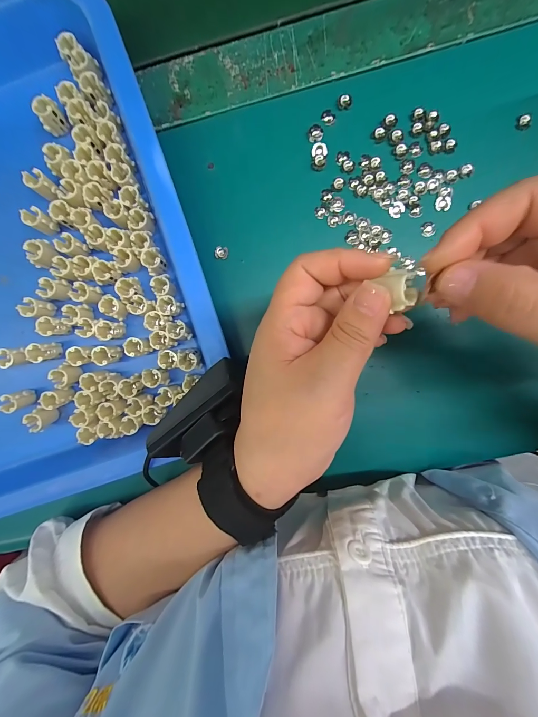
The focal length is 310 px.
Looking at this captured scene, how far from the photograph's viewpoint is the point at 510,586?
0.418 feet

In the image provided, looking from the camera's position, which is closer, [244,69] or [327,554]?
[327,554]

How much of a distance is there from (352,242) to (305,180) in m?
0.060

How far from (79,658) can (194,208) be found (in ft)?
0.980

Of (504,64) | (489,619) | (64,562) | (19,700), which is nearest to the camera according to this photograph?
(489,619)

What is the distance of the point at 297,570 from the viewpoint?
0.482ft

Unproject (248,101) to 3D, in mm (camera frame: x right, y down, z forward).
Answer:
(-16, -196, 237)

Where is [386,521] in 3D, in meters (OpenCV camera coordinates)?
(0.064, 0.089, 0.170)

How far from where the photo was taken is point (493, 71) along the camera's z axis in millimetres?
228

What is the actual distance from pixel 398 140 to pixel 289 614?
299 millimetres

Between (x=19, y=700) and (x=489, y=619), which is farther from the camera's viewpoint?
(x=19, y=700)

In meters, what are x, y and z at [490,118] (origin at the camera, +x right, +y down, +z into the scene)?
(0.163, -0.176, 0.229)

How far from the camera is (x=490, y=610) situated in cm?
12.3

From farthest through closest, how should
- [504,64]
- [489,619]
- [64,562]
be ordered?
[504,64]
[64,562]
[489,619]

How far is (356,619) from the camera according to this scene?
0.128 metres

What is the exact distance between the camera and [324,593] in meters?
0.137

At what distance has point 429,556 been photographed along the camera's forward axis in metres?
0.146

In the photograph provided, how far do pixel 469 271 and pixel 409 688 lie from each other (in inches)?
6.39

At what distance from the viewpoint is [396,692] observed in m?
0.118

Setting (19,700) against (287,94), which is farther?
(287,94)

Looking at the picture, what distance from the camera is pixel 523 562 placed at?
0.137 metres

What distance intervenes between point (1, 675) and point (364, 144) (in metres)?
0.393

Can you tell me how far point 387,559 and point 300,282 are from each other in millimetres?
138
